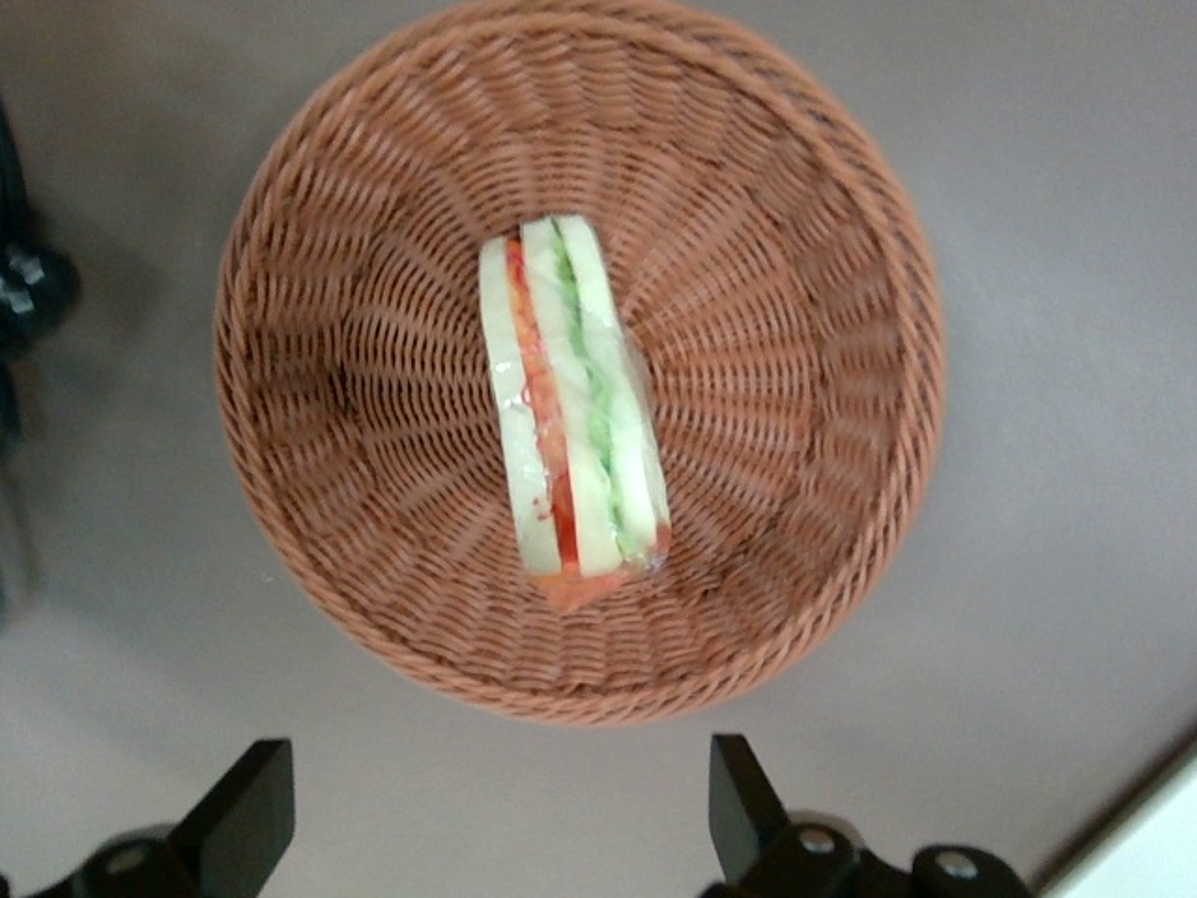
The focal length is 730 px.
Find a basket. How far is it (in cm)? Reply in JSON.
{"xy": [825, 227], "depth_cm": 28.2}
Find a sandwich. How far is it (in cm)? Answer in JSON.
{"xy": [567, 414], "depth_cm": 25.1}
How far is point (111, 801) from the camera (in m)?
0.446
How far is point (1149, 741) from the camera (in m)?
0.356
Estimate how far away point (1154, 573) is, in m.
0.334
